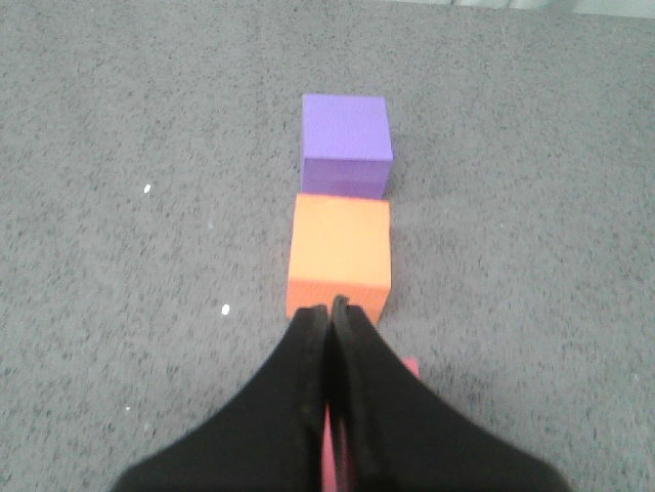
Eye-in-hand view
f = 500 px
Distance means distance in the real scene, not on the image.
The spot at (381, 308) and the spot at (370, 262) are 32 mm apart.
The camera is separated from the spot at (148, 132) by 419 mm.
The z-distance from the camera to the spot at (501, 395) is 320 mm.
